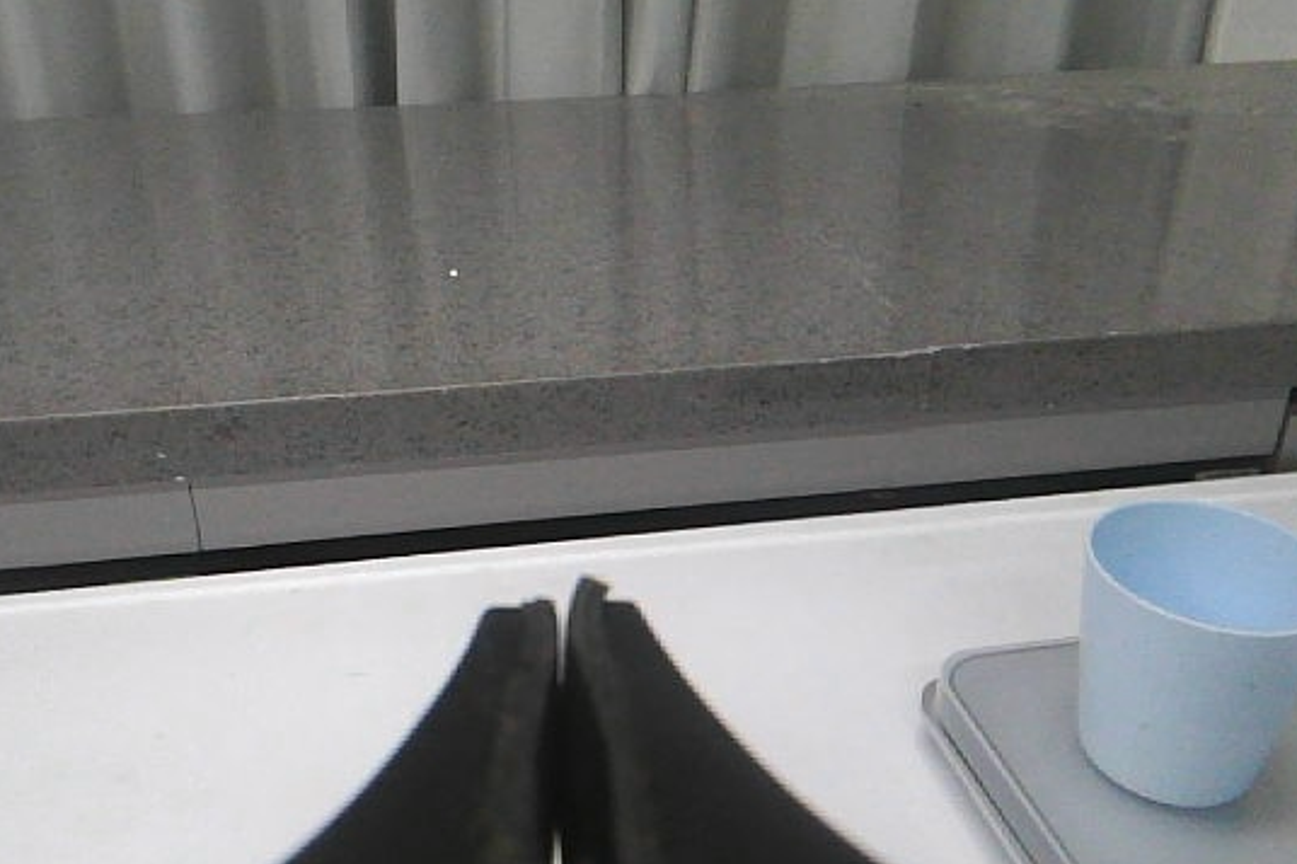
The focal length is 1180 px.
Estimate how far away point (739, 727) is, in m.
0.49
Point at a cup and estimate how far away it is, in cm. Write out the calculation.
Position in the image: (1203, 598)
Edge pixels: (1195, 807), (1211, 505)
Apparent span = sqrt((1211 - 1195)^2 + (807 - 505)^2) = 302 px
True span ≈ 9.9 cm
Distance from the camera = focal length * true span / apparent span = 1180 * 9.9 / 302 = 38.7 cm
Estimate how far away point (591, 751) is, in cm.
9.7
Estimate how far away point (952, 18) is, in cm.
117.9
